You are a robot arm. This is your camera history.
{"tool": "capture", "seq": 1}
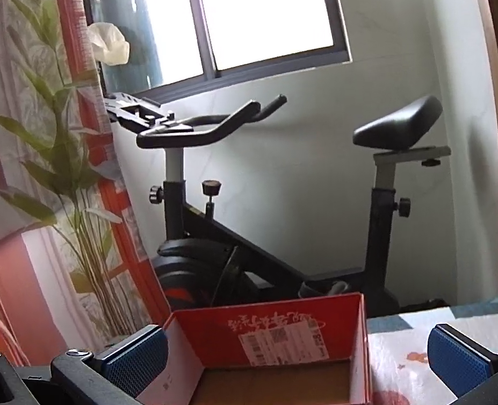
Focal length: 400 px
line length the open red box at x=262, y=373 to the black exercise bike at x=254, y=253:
0.6 metres
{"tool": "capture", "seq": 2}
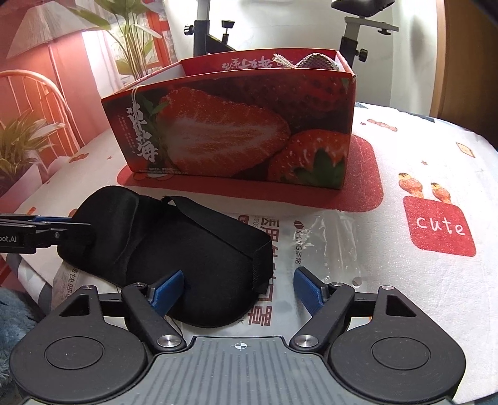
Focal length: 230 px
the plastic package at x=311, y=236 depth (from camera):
0.2 metres
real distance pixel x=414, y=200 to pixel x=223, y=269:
0.2 metres
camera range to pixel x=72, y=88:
0.4 metres
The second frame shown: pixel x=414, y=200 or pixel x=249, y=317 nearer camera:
pixel x=249, y=317
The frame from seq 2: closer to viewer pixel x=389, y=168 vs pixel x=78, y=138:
pixel x=389, y=168
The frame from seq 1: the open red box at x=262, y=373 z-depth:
0.6 metres
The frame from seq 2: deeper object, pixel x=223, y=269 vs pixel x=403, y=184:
pixel x=403, y=184
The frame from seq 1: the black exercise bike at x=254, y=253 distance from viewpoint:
1.1 metres
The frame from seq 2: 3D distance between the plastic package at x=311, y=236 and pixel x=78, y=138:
0.6 metres
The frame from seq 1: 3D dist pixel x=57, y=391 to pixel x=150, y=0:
1.7 metres
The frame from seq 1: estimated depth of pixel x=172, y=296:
1.2 metres
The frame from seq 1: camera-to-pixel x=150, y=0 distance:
1.5 metres
